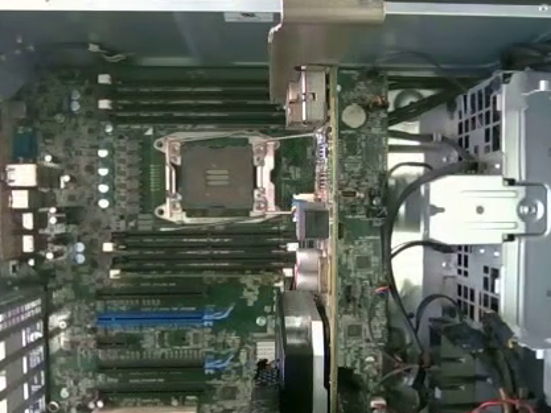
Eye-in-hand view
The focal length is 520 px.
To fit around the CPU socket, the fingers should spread 8.7cm.
